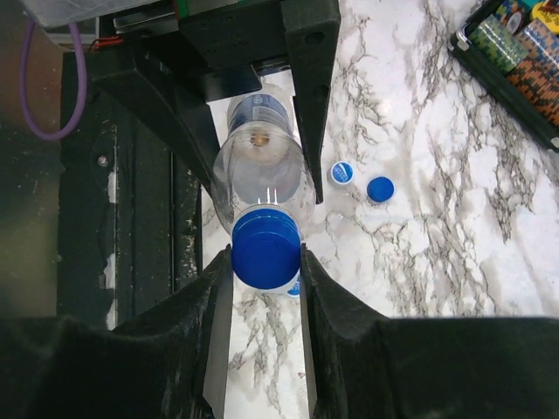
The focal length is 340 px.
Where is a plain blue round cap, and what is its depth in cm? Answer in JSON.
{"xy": [380, 188], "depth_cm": 41.1}
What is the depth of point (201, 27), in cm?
13.1
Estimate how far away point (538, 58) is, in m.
0.422
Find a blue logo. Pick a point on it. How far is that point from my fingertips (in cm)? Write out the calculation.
Where the fingertips would meet: at (267, 256), depth: about 14.9 cm
Blue logo: at (341, 174), depth: about 40.5 cm
Ahead = object depth - fingertip depth = 40.5 - 14.9 = 25.6 cm
Right of the fingertips: about 7.6 cm
Down from the fingertips: about -6.3 cm
Straight-line distance = sqrt(ahead^2 + right^2 + down^2) = sqrt(25.6^2 + 7.6^2 + (-6.3)^2) = 27.4 cm
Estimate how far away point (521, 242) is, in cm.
43.2
